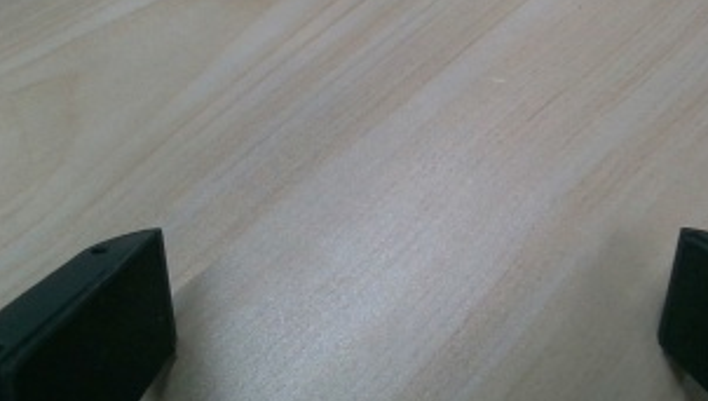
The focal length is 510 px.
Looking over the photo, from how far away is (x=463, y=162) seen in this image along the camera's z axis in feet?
0.463

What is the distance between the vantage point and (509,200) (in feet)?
0.443

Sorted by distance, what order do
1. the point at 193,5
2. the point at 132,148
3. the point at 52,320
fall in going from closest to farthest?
the point at 52,320 < the point at 132,148 < the point at 193,5

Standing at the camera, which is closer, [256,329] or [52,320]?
[52,320]

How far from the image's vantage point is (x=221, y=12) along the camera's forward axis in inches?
6.82

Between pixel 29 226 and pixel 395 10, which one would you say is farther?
pixel 395 10

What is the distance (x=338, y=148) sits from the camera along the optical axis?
0.476 ft

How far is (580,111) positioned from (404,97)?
5.2 cm

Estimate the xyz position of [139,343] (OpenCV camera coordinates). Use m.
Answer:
(-0.035, 0.023, 0.083)

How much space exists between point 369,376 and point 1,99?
5.48 inches

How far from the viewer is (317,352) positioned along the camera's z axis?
4.63 inches

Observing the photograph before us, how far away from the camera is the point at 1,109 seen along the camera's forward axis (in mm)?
156

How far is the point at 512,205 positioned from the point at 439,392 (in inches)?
2.07

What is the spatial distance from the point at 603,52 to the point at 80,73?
0.165 m

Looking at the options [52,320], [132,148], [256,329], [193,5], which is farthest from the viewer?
[193,5]

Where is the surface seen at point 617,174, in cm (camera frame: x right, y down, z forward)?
(7.3, -0.7, 13.8)

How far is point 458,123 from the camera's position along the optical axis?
148mm

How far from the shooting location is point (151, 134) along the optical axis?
0.491 feet

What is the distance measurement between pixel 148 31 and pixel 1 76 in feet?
0.155

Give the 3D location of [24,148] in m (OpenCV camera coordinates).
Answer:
(-0.095, -0.015, 0.149)

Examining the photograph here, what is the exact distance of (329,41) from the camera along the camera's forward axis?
0.543 ft

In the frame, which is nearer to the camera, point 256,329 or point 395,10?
point 256,329

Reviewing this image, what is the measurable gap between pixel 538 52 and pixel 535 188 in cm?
5.0
